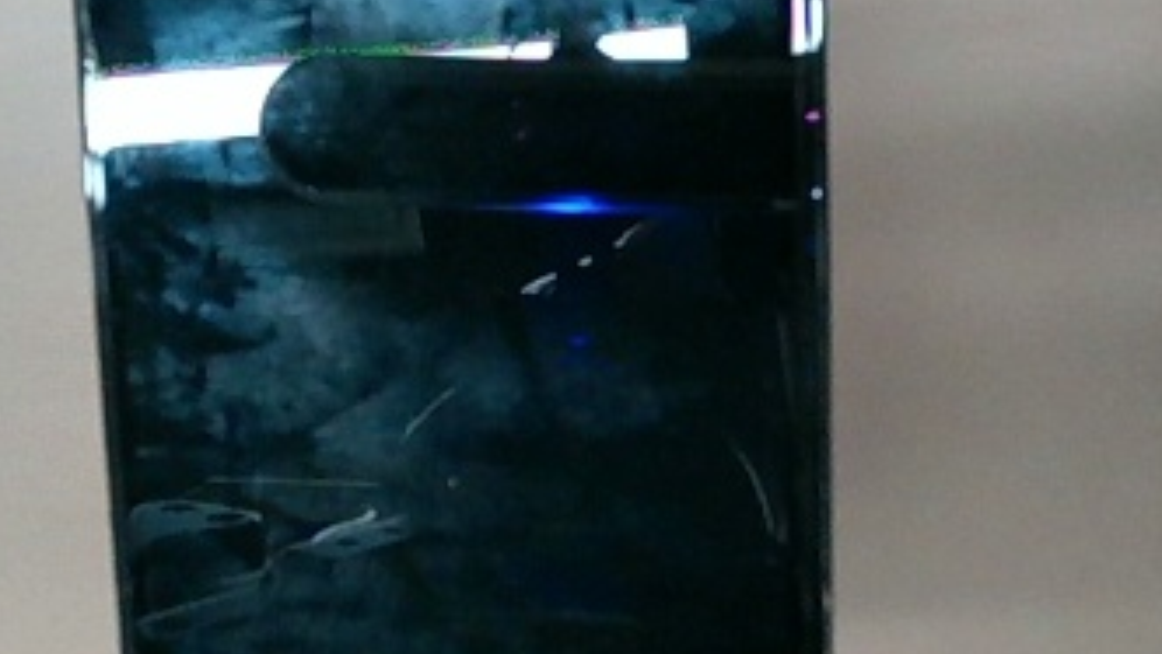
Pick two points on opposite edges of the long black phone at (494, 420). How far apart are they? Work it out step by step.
Physical size ≈ 7.4 cm
Endpoints: (109, 428), (822, 415)
Apparent size = √((822 - 109)² + (428 - 415)²) = 713 px
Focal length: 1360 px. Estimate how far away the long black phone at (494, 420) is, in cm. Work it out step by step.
Distance = focal length × physical size / apparent size = 1360 × 7.4 / 713 = 14.1 cm
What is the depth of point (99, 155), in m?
0.138
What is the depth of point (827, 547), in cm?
14.0
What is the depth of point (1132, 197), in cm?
35.2
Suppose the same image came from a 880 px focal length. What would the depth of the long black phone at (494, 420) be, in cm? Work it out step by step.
Distance = focal length × physical size / apparent size = 880 × 7.4 / 713 = 9.1 cm
